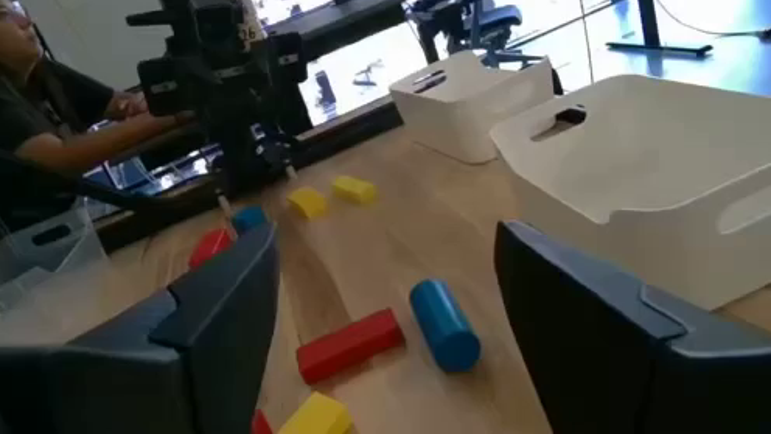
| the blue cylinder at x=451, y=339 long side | 0.065 meters |
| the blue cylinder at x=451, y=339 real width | 0.029 meters |
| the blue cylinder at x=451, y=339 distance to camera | 0.310 meters |
